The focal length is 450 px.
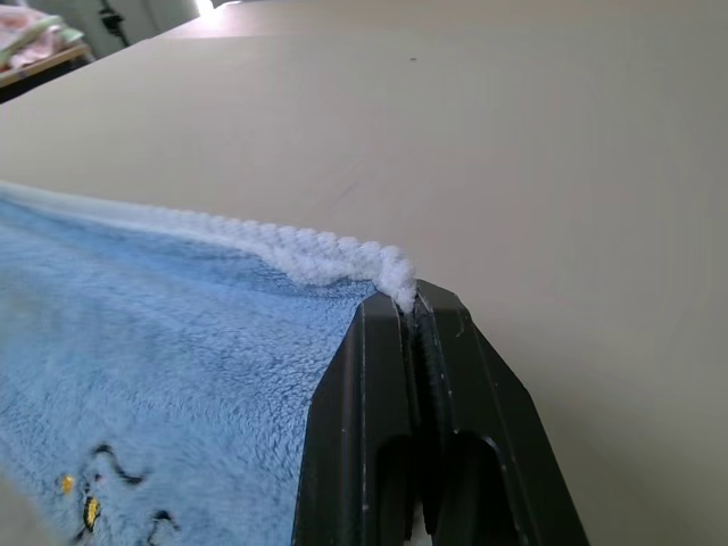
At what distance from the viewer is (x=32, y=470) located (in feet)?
0.436

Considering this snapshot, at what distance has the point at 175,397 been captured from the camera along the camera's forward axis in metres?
0.123

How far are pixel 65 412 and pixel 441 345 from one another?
0.128 m

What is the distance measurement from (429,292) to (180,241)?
0.096m

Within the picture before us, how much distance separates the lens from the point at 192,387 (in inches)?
4.76

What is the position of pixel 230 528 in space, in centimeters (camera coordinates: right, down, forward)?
(-2.8, 5.6, 9.8)

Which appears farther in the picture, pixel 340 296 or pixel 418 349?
pixel 340 296

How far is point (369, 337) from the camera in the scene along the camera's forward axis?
7.1 centimetres

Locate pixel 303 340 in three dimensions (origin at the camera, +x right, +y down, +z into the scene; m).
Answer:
(-0.013, 0.017, 0.110)

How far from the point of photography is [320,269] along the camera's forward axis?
118mm

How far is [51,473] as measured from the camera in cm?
13.1

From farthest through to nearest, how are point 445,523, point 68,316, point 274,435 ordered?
point 68,316 > point 274,435 > point 445,523

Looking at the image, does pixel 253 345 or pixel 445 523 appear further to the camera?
pixel 253 345

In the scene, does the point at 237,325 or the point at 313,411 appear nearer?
the point at 313,411

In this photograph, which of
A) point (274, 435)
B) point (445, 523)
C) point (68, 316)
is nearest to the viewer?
point (445, 523)

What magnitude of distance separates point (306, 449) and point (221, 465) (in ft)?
0.185

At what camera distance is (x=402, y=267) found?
0.328 feet

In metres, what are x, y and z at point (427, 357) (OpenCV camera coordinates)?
(0.011, 0.013, 0.071)

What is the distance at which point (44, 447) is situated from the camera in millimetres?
135

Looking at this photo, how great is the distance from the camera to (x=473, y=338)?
71mm

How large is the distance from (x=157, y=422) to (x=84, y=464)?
0.028m

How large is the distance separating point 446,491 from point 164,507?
0.082 metres
